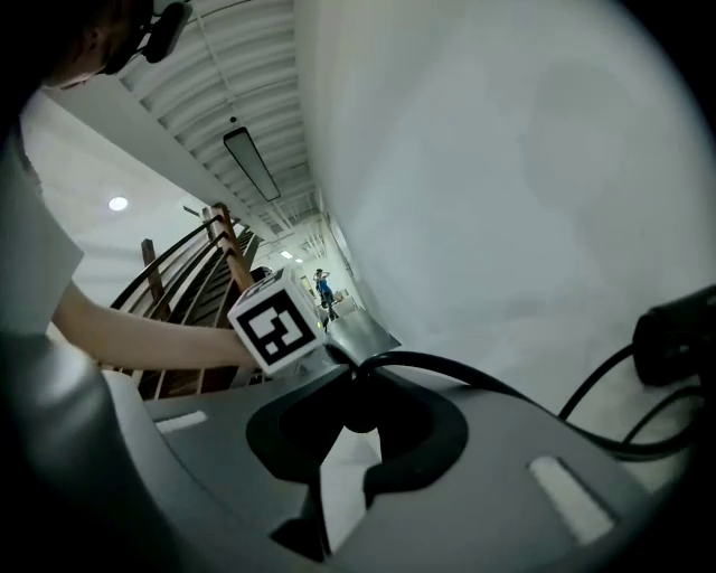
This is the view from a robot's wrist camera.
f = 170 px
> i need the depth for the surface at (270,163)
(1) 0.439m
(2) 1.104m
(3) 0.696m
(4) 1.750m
4
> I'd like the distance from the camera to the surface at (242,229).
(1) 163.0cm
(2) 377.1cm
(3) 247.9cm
3
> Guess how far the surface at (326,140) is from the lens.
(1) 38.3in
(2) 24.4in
1
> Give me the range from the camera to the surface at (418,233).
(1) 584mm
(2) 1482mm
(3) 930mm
1
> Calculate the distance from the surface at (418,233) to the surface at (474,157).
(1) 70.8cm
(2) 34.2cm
2
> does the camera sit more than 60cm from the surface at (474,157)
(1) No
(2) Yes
1
